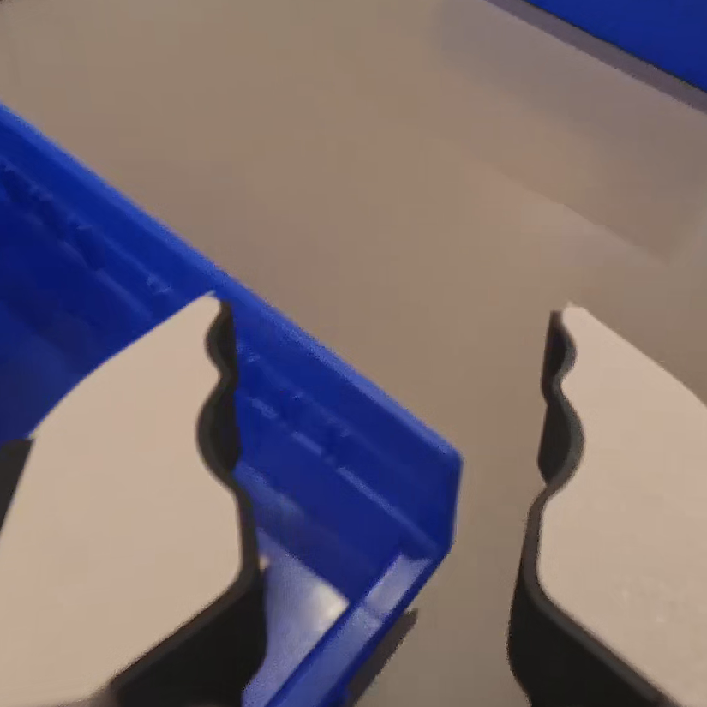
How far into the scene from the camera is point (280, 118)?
1.513 feet

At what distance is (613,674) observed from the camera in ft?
0.208

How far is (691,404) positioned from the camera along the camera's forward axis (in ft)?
0.313

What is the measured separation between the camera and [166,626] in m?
0.068

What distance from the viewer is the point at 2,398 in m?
0.327
